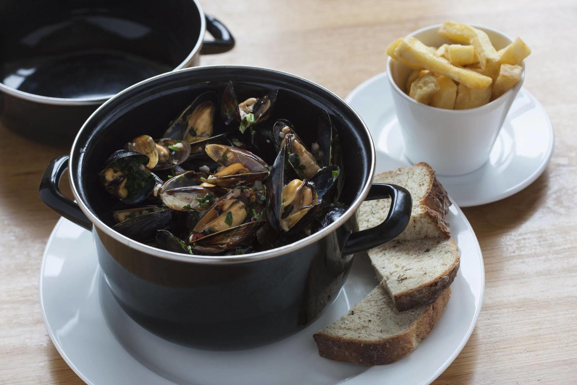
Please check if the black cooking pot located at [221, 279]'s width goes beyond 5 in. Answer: Yes
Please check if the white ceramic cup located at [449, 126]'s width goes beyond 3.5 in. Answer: Yes
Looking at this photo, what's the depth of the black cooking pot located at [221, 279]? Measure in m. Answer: 0.452 m, roughly.
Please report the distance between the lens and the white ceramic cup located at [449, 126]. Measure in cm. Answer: The white ceramic cup located at [449, 126] sits about 63.0 cm away.
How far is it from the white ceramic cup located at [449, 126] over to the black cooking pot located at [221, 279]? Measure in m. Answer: Roughly 0.257 m in a straight line.
